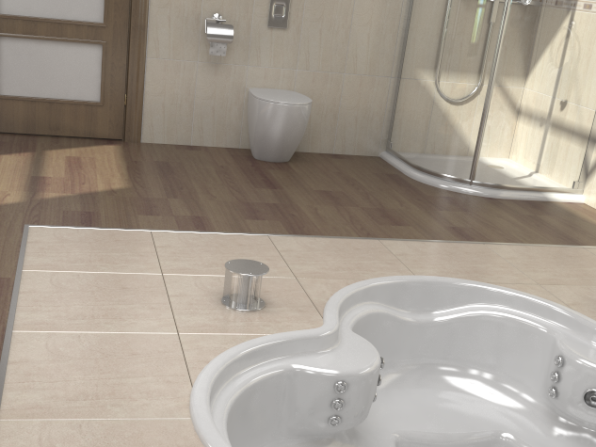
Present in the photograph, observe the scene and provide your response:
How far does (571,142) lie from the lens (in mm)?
4745

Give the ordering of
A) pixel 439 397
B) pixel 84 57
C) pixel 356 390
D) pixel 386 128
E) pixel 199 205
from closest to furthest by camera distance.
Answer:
pixel 356 390 < pixel 439 397 < pixel 199 205 < pixel 84 57 < pixel 386 128

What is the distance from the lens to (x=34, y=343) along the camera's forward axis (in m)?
2.33

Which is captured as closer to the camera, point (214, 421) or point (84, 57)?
point (214, 421)

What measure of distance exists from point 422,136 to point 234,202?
143cm

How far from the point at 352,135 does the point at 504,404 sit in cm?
254

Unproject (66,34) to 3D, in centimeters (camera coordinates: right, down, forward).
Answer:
(-132, -108, 474)

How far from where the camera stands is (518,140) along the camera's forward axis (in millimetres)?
4662

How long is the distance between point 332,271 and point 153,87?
221 cm

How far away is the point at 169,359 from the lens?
234 cm

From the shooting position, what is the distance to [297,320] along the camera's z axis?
273cm

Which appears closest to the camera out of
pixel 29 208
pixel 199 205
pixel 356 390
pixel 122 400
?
pixel 122 400

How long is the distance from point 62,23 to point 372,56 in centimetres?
186

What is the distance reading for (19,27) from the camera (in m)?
4.67

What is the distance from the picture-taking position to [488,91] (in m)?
4.60

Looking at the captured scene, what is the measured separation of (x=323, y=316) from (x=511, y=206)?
213 centimetres

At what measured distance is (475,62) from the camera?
4.60 metres

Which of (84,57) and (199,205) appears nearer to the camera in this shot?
(199,205)

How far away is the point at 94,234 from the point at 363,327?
3.72 feet

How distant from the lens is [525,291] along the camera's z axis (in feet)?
10.8

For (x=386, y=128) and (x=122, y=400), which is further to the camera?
(x=386, y=128)

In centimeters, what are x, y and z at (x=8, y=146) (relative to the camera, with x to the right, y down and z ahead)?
(-160, -43, 455)

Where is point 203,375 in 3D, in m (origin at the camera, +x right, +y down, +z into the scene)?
(-0.25, 0.41, 2.23)
